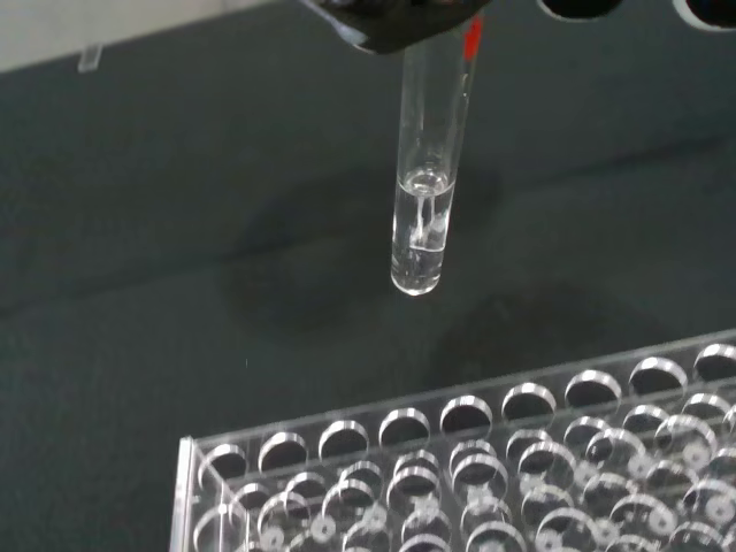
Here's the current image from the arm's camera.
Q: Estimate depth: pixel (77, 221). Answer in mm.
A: 502 millimeters
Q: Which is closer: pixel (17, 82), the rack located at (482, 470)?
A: the rack located at (482, 470)
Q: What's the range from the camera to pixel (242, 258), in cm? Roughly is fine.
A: 45 centimeters
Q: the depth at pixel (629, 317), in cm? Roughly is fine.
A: 37 centimeters
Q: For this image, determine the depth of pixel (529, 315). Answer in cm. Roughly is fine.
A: 38 centimeters
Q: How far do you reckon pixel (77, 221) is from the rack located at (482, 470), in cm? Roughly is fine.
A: 34 centimeters
